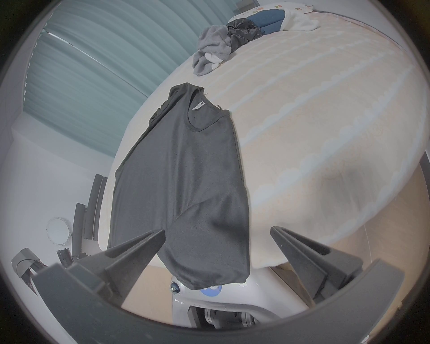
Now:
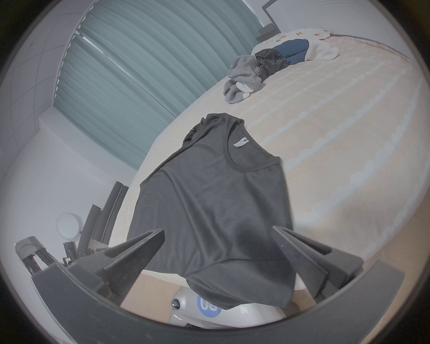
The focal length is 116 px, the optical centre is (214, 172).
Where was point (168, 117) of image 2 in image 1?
[142, 99]
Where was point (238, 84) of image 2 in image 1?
[207, 55]
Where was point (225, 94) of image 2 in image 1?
[194, 66]
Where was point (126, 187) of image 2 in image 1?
[105, 178]
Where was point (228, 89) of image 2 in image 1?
[197, 60]
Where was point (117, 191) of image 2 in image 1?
[98, 184]
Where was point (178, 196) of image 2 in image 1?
[148, 178]
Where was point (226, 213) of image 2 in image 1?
[190, 189]
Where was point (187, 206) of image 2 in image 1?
[156, 187]
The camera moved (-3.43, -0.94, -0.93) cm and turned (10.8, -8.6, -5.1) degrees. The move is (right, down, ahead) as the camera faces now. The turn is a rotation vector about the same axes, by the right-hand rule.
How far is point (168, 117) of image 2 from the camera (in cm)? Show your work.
In image 1: (142, 99)
Lens distortion: too large to triangulate
Estimated depth ≈ 162.1 cm
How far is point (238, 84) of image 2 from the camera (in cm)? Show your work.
In image 1: (207, 55)
Lens distortion: too large to triangulate
Estimated depth ≈ 38.6 cm
